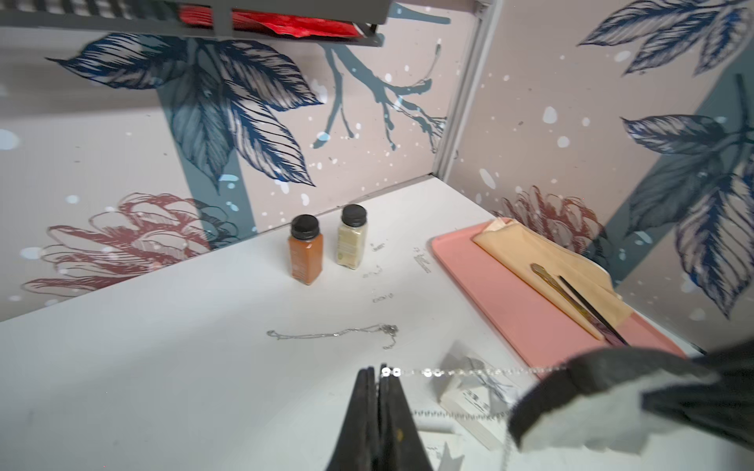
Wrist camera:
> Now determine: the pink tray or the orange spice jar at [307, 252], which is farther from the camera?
The pink tray
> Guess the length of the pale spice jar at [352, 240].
0.11 meters
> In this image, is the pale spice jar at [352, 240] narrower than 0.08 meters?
Yes
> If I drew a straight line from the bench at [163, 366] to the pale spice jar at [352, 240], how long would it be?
0.29 meters
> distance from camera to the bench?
0.33 meters
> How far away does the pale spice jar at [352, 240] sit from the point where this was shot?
0.44 meters
